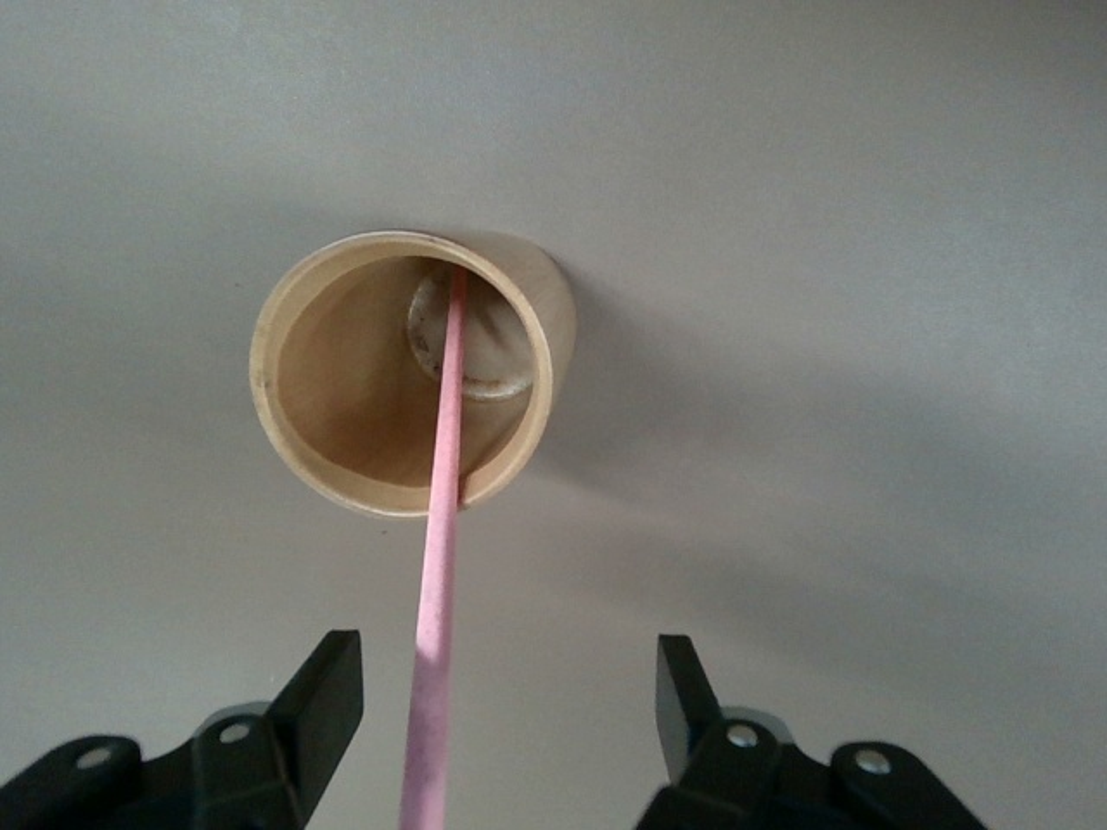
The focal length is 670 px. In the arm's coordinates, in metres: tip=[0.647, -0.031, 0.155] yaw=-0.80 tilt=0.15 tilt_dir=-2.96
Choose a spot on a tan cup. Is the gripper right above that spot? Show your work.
Tan cup: at (348, 336)
Going straight down, the gripper lands at: (560, 460)
Error right in the image ~ -0.066 m
Error up in the image ~ 0.070 m
Image right, in the arm's axes = (cos(yaw), sin(yaw)) = (cos(-0.80), sin(-0.80)) = (0.697, -0.717)
Image up, in the arm's axes = (-sin(yaw), cos(yaw)) = (0.717, 0.697)
Move = error right * image right + error up * image up = -0.066 * (0.697, -0.717) + 0.070 * (0.717, 0.697) = (0.004, 0.096) m
Goal = tip + move = (0.647, -0.031) + (0.004, 0.096) = (0.651, 0.065) m
Distance to move = sqrt(0.004**2 + 0.096**2) = 0.096 m
Lined up (within 0.02 m)? 0.096 >= 0.02, so no
